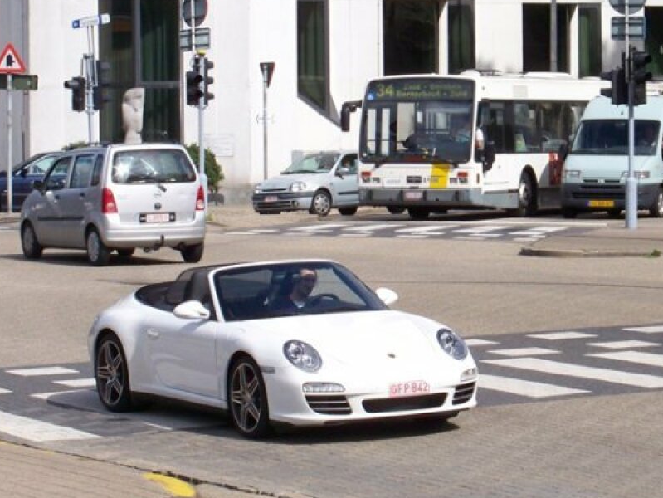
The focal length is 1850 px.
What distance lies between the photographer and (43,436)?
531 inches

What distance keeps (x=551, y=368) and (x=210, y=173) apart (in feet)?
106

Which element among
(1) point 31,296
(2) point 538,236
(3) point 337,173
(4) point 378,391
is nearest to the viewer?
(4) point 378,391

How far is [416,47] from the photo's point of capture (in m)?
58.7

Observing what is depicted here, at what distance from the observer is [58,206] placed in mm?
29666

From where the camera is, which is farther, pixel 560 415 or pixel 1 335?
pixel 1 335

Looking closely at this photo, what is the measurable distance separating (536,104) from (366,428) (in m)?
30.3

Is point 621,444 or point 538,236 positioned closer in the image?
point 621,444

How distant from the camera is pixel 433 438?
42.6 ft

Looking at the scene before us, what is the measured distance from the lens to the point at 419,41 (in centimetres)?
5865

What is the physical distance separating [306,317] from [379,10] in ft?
146

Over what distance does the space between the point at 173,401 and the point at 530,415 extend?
9.11 ft

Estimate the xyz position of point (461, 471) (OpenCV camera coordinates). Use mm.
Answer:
(820, 1402, 11623)

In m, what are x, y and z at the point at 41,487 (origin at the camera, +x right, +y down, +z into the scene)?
(-1.65, 1.36, 10.59)

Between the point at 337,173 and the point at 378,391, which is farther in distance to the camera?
the point at 337,173

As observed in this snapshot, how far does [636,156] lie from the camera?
40.1 meters

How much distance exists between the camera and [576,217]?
41.8 m

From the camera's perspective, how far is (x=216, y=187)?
1923 inches

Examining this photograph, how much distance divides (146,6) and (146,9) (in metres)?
0.09

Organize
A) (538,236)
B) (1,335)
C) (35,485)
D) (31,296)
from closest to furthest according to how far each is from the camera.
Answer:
(35,485)
(1,335)
(31,296)
(538,236)

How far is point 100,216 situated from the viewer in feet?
93.4

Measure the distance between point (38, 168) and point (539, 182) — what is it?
491 inches

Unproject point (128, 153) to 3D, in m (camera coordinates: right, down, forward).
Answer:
(-3.15, -1.47, 28.70)
